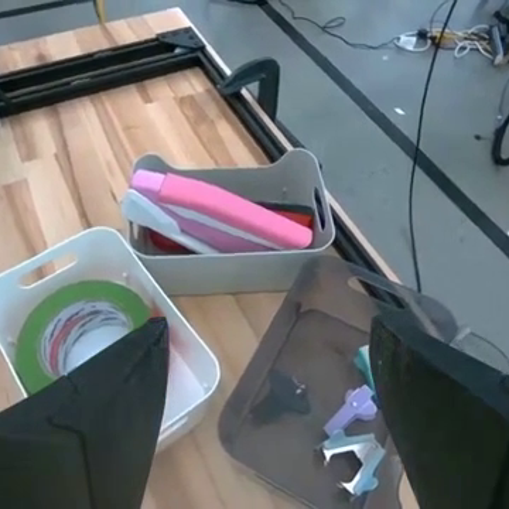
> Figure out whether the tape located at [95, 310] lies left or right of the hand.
left
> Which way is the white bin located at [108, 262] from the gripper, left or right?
left
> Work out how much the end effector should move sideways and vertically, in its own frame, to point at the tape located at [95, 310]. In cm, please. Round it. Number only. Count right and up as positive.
(-14, -14)
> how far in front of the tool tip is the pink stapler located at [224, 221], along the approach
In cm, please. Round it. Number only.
31
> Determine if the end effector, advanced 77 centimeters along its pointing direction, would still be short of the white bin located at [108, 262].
no
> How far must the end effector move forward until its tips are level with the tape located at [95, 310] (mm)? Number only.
286
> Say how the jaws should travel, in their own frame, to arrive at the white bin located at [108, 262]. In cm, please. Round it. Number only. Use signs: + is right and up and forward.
(-13, -11, 33)
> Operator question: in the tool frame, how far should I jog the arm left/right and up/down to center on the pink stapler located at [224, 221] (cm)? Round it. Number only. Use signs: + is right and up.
(-2, -6)
